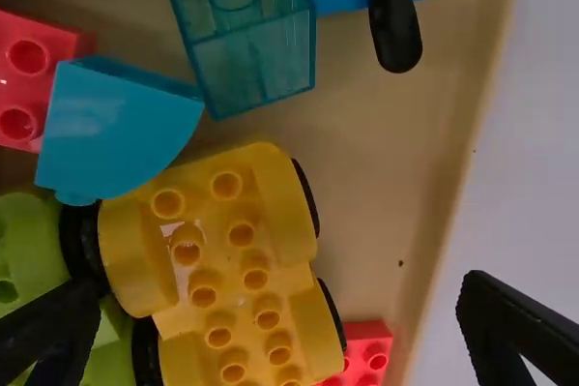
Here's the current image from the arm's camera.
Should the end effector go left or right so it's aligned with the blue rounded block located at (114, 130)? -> left
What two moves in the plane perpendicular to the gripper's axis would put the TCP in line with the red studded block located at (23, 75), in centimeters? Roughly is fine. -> 6 cm left / 5 cm up
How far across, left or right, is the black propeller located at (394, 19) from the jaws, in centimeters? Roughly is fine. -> 3 cm right
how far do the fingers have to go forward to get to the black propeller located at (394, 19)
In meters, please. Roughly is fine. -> around 0.03 m
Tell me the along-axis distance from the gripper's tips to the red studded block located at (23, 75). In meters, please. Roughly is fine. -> around 0.02 m
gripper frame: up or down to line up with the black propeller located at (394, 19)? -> up
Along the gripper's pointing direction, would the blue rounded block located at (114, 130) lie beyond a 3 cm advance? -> no
